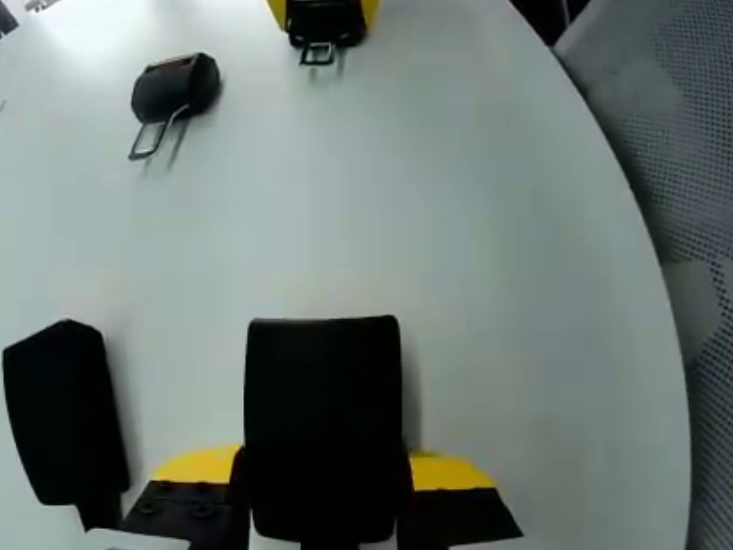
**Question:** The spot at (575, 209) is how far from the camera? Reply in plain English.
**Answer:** The spot at (575, 209) sits 17.8 centimetres from the camera.

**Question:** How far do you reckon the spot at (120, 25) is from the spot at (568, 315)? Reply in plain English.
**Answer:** The straight-line distance between the spot at (120, 25) and the spot at (568, 315) is 48.2 centimetres.

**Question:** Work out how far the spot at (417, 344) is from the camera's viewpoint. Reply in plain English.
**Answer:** The z-distance from the camera to the spot at (417, 344) is 15.0 centimetres.

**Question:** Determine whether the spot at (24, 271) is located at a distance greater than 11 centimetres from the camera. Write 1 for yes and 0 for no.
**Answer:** 1

